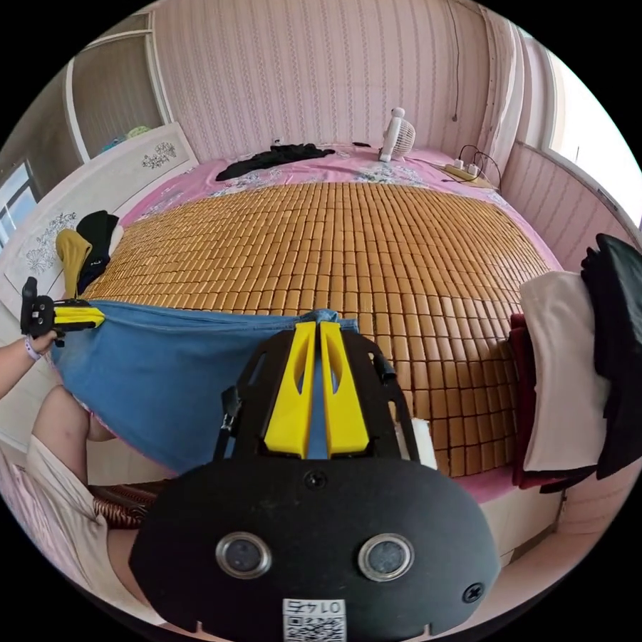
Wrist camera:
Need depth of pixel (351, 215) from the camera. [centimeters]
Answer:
49.8 centimeters
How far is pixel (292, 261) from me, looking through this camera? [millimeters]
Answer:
403 millimeters
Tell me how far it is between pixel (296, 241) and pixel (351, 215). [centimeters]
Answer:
18.3 centimeters
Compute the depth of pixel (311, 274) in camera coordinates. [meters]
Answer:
0.373 meters
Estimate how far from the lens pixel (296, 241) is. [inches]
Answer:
17.4 inches
